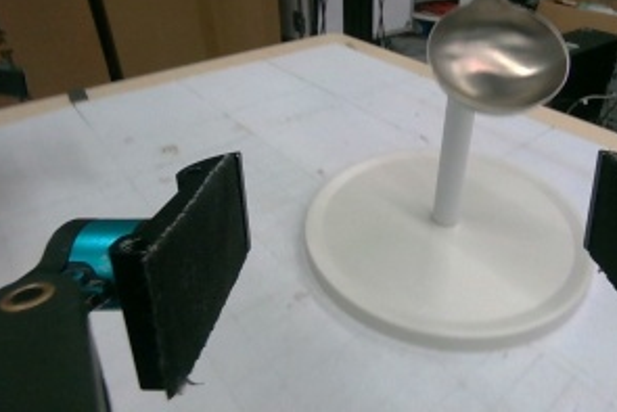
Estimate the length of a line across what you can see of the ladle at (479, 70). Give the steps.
Physical size ≈ 6.3 cm
Opposite edges: (428, 41), (538, 103)
Size in the image = sqrt((538 - 428)^2 + (103 - 41)^2) = 126 px
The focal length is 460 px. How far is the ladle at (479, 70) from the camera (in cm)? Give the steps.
Depth = focal length * physical size / size in the image = 460 * 6.3 / 126 = 23.0 cm
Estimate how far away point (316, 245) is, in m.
0.313
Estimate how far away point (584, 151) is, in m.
0.445
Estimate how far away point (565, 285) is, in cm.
28.1
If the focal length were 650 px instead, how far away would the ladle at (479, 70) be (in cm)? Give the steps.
Depth = focal length * physical size / size in the image = 650 * 6.3 / 126 = 32.5 cm
